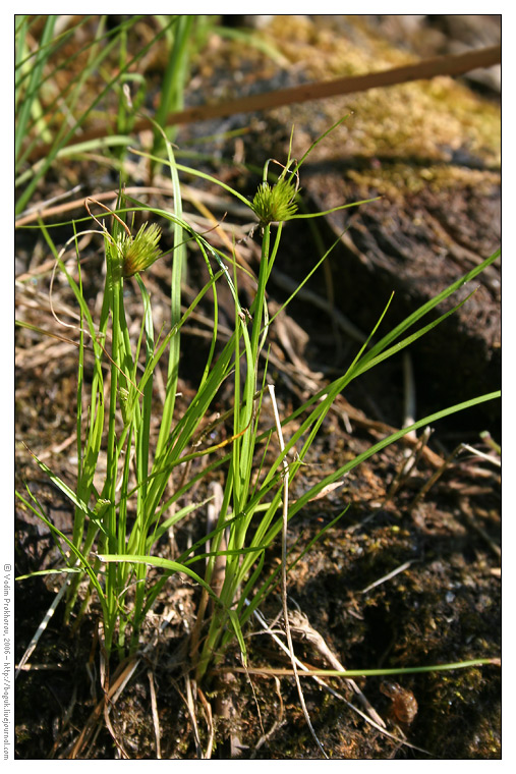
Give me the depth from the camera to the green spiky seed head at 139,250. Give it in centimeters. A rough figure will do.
It's 19cm away.
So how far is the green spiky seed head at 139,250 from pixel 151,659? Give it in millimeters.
Around 114mm.
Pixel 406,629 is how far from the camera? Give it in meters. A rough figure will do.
It's roughly 0.26m from the lens.
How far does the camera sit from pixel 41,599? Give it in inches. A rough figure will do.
It's about 10in away.
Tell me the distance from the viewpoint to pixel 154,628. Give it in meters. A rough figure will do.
Looks like 0.25m.
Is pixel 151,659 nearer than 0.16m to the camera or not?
No
